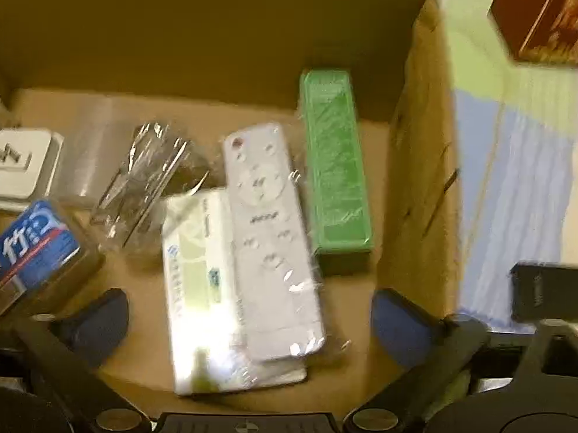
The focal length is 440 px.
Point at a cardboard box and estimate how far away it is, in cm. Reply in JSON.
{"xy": [189, 18], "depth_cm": 24.5}
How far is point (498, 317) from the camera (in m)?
0.240
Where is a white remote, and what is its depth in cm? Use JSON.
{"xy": [271, 235], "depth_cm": 23.4}
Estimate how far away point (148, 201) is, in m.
0.235
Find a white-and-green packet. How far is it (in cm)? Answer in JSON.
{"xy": [198, 287], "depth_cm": 24.1}
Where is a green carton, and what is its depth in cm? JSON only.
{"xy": [335, 165], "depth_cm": 23.3}
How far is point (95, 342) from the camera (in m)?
0.103
